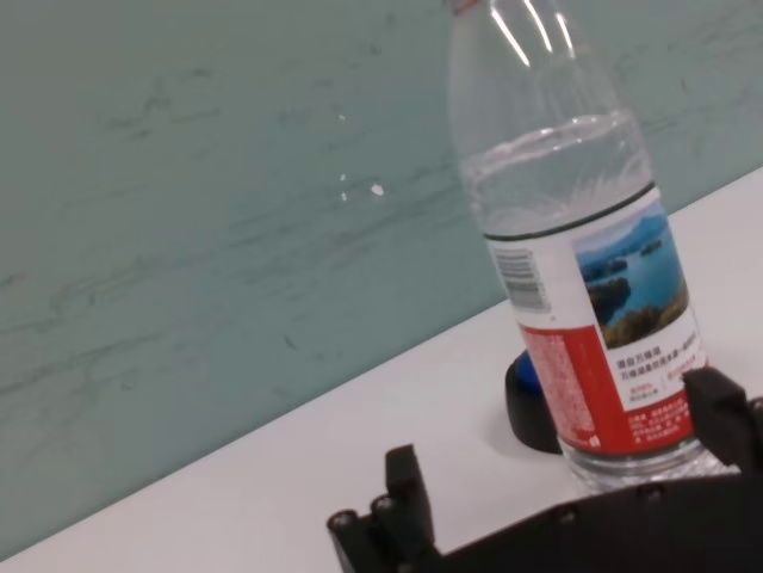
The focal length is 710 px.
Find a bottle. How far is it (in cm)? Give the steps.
Position in the image: (563, 191)
Edge pixels: (495, 262), (663, 212)
Span in pixels = sqrt((663 - 495)**2 + (262 - 212)**2) = 175 px
Physical span ~ 5.9 cm
Depth = focal length * physical span / span in pixels = 710 * 5.9 / 175 = 23.9 cm
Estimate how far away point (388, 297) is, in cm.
54.4
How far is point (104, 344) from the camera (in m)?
0.474
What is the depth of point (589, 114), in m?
0.234
